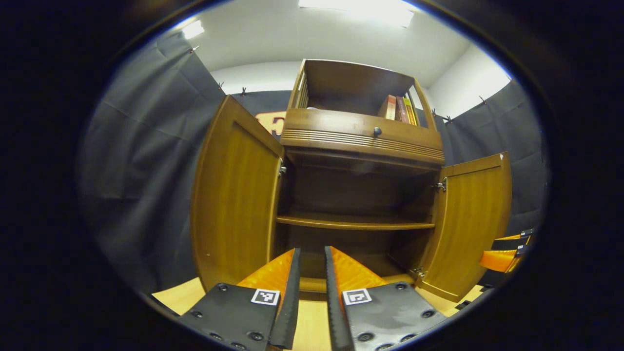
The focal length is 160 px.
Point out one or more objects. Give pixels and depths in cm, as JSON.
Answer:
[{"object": "single shelf", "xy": [353, 223], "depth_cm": 43.4}, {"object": "small dark knob", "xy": [377, 131], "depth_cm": 41.9}]

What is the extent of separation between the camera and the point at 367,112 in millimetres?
849

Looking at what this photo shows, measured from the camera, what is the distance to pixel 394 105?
608 mm

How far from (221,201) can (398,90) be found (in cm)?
99.0

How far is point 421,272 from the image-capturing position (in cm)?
35.0

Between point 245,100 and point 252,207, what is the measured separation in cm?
118.9

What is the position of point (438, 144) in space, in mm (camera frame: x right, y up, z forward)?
(464, 140, 413)

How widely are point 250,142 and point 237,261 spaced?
24.4 cm

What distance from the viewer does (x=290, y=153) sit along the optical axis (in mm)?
457

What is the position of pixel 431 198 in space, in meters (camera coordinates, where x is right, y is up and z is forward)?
(0.437, -0.083, 0.439)

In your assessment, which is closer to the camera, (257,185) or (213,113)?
(257,185)

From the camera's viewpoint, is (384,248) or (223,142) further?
(384,248)

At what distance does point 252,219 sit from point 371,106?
3.211ft

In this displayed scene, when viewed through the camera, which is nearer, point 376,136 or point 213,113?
point 376,136

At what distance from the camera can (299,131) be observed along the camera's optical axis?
0.447 m

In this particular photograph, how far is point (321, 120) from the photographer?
1.490 ft

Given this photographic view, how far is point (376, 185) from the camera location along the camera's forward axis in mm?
720

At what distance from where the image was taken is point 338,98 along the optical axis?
0.846 meters
